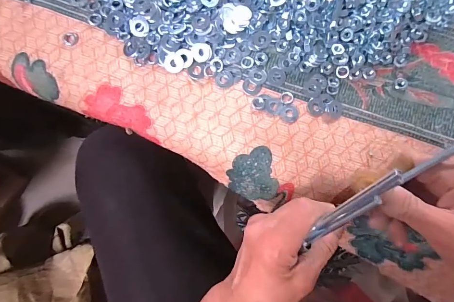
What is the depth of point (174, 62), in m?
0.30
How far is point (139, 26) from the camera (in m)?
0.30
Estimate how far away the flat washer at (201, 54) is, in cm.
30.2
